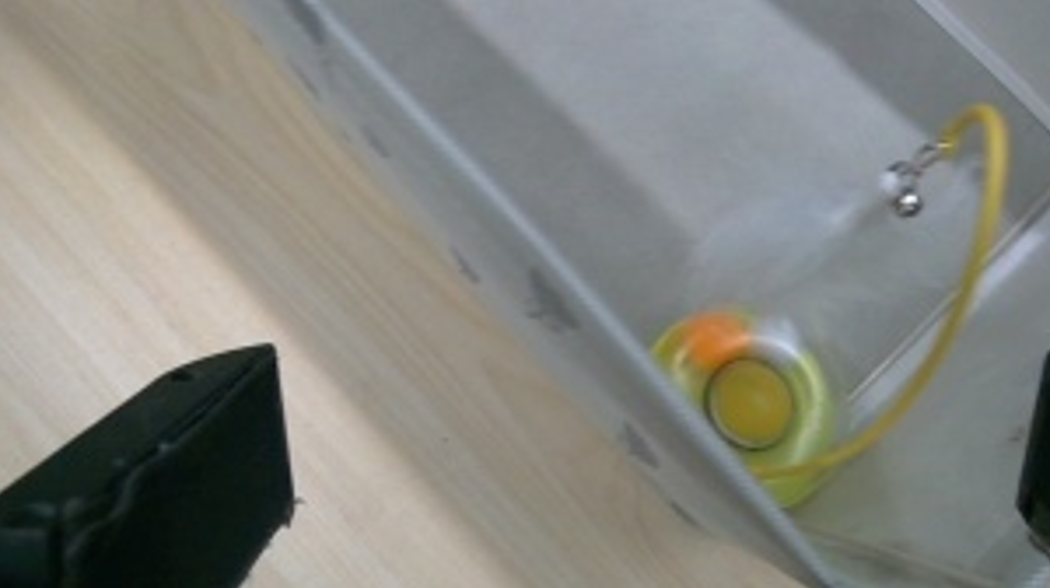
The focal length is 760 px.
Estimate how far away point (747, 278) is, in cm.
36.9
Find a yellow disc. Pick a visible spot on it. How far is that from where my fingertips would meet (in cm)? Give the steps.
Where the fingertips would meet: at (643, 369), depth ≈ 11.2 cm
Yellow disc: at (750, 404), depth ≈ 32.7 cm
Forward = object depth − fingertip depth = 32.7 − 11.2 = 21.5 cm
Right of the fingertips ≈ 6.3 cm
Down from the fingertips ≈ 2.8 cm
Total distance = √(forward² + right² + down²) = √(21.5² + 6.3² + 2.8²) = 22.6 cm
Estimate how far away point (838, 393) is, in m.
0.361
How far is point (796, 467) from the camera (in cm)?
32.6
